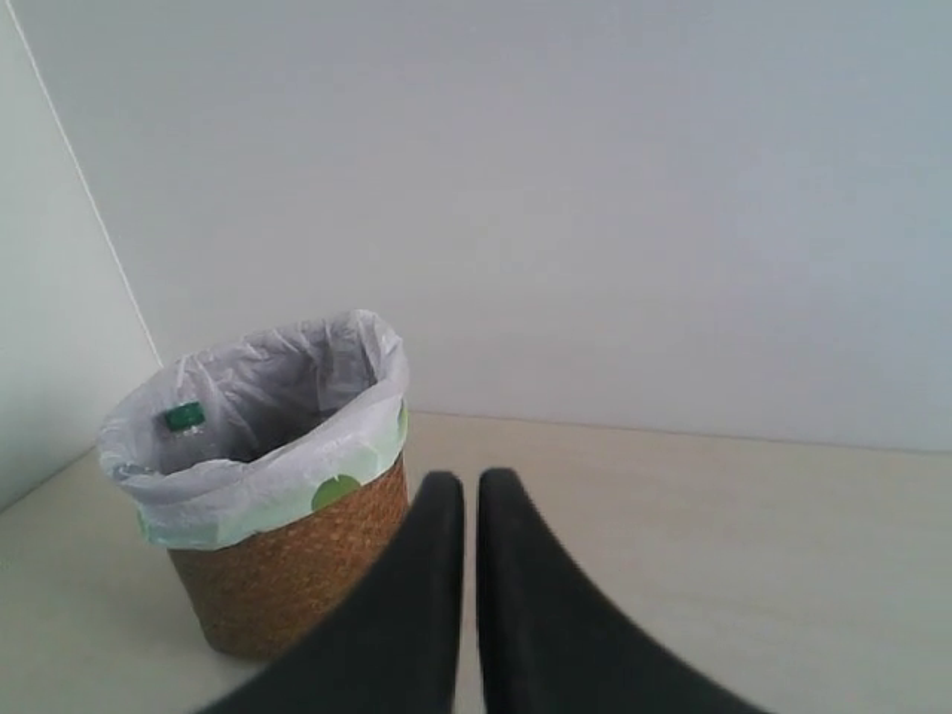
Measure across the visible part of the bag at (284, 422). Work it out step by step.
Actual size ≈ 23.8 cm
Opposite edges: (116, 484), (408, 377)
Size in pixels = √((408 - 116)² + (484 - 377)²) = 311 px
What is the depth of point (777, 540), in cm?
68.3
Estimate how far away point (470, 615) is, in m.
0.110
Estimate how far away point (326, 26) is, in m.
0.759
